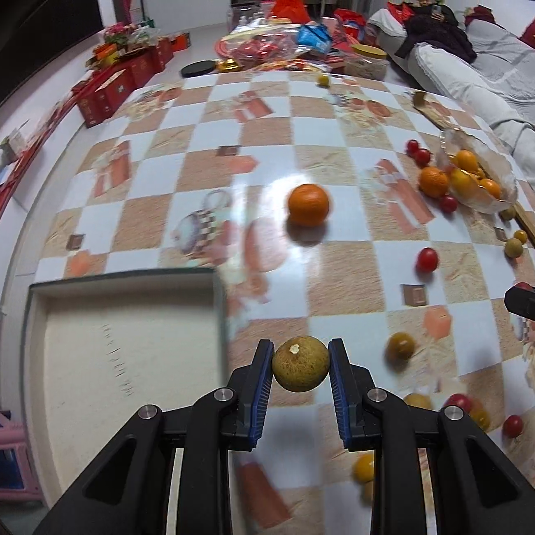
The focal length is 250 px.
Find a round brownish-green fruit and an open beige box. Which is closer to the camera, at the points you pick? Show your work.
Round brownish-green fruit: at (301, 369), depth ≈ 9.7 cm
Open beige box: at (126, 350), depth ≈ 16.0 cm
Compare the depths: 9.7 < 16.0
Closer: round brownish-green fruit
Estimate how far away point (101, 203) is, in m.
0.21
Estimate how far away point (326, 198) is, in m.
0.20
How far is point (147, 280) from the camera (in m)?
0.16
